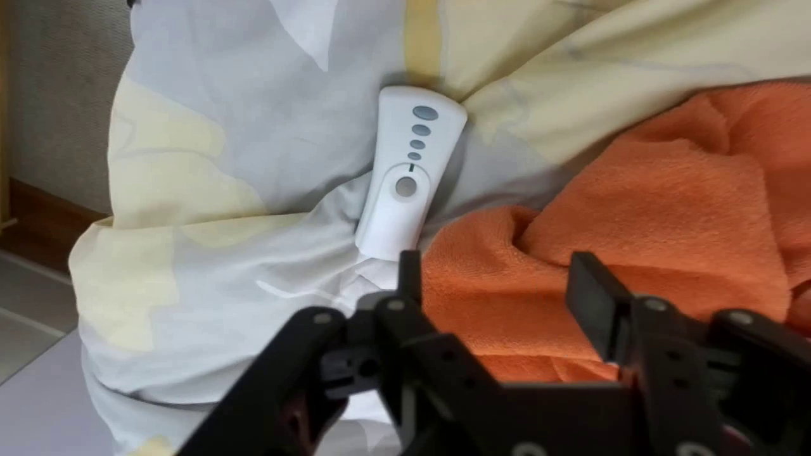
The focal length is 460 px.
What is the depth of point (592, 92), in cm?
29.3
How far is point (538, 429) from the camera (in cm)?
7.6
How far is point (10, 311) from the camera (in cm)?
114.0
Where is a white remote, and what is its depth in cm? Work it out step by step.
Position in the image: (410, 173)
Endpoints: (396, 261), (426, 90)
Size in pixels = √((426 − 396)² + (261 − 90)²) = 174 px
Actual size ≈ 12.9 cm
Distance from the camera = focal length × actual size / size in pixels = 460 × 12.9 / 174 = 34.1 cm
